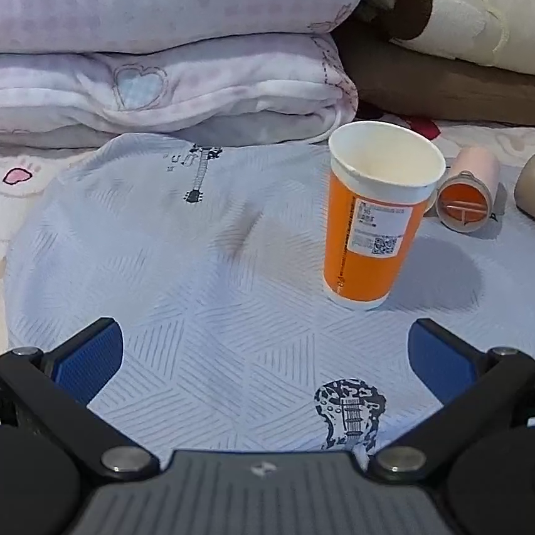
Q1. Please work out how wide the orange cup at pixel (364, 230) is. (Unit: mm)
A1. 68 mm

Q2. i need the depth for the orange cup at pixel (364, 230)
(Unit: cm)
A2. 31.8 cm

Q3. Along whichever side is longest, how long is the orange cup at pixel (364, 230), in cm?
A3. 14.5 cm

